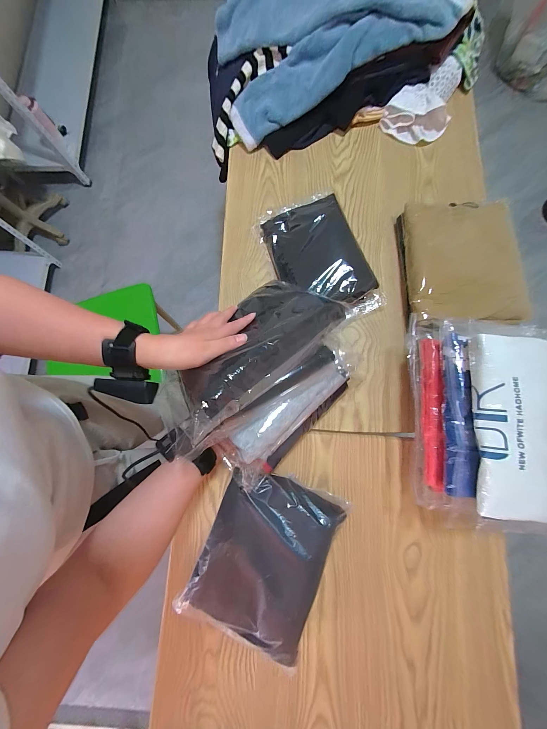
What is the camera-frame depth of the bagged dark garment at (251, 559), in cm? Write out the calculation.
Edges: (302, 484), (234, 635)
Physical size parallel to the image plane ~ 27.2 cm
Apparent size = sqrt((302 - 234)**2 + (635 - 484)**2) = 166 px
Focal length ~ 250 px
Depth = focal length * physical size / apparent size = 250 * 27.2 / 166 = 41.0 cm
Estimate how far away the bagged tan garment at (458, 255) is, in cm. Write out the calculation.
Edges: (405, 264), (522, 264)
Physical size parallel to the image plane ~ 22.9 cm
Apparent size = 522 - 405 = 117 px
Depth = focal length * physical size / apparent size = 250 * 22.9 / 117 = 48.9 cm
